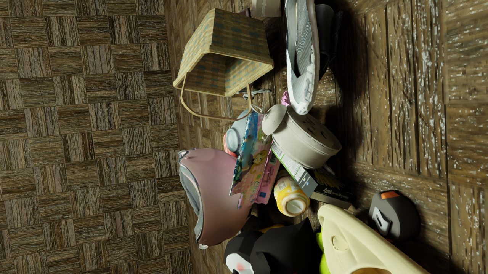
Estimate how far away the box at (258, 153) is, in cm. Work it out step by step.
Edge pixels: (262, 113), (240, 207)
True size ≈ 18.3 cm
Size in the image = √((262 - 240)² + (207 - 113)²) = 97 px
Focal length ≈ 350 px
Depth = focal length × true size / size in the image = 350 × 18.3 / 97 = 66.0 cm
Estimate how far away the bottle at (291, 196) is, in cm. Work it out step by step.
Edge pixels: (278, 173), (307, 209)
True size ≈ 8.9 cm
Size in the image = √((307 - 278)² + (209 - 173)²) = 46 px
Depth = focal length × true size / size in the image = 350 × 8.9 / 46 = 67.7 cm
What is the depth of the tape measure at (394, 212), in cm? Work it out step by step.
Edge pixels: (368, 217), (420, 217)
True size ≈ 6.4 cm
Size in the image = 420 - 368 = 52 px
Depth = focal length × true size / size in the image = 350 × 6.4 / 52 = 43.1 cm
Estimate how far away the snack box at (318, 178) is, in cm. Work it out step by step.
Edge pixels: (272, 144), (348, 208)
True size ≈ 16.2 cm
Size in the image = √((348 - 272)² + (208 - 144)²) = 99 px
Depth = focal length × true size / size in the image = 350 × 16.2 / 99 = 57.3 cm
